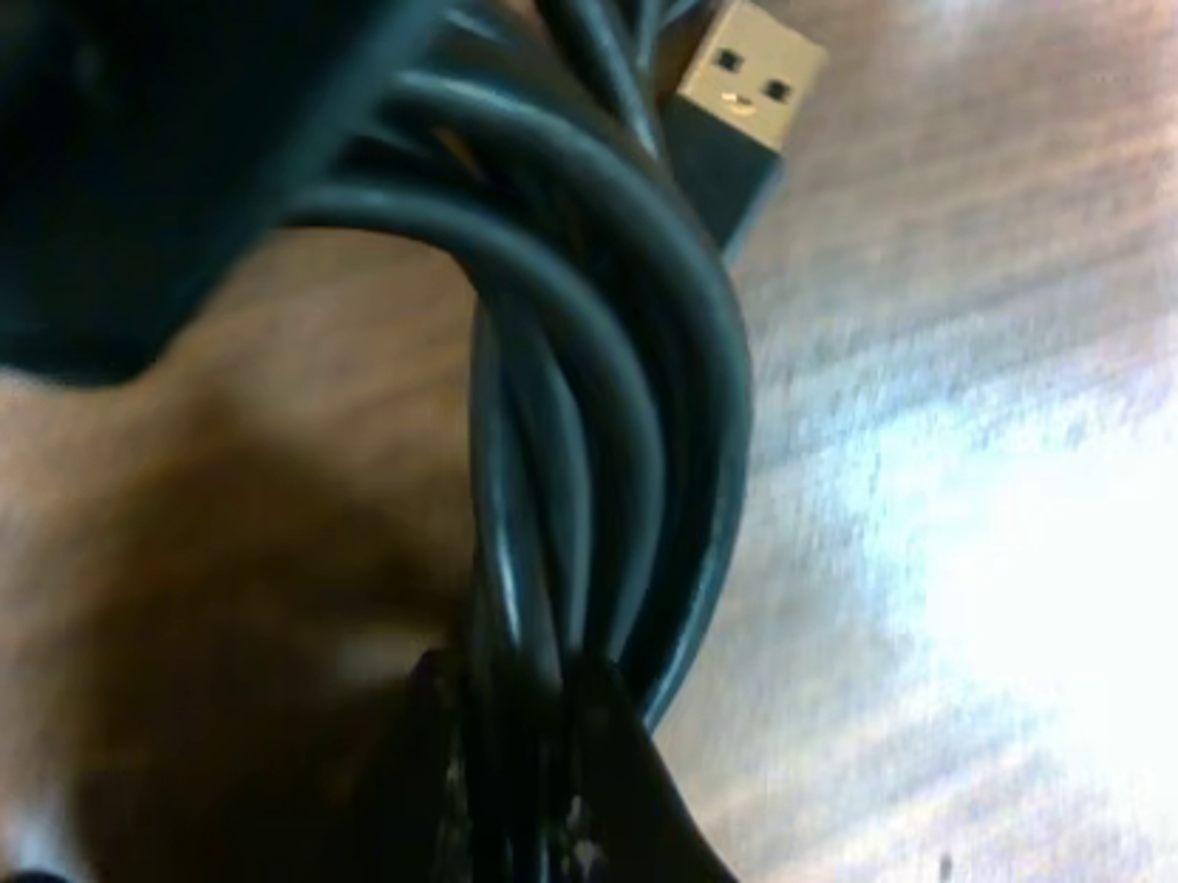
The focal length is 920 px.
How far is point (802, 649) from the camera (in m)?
0.127
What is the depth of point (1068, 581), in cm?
14.4
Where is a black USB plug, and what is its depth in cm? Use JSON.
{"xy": [729, 114], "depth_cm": 10.2}
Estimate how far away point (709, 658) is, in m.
0.122
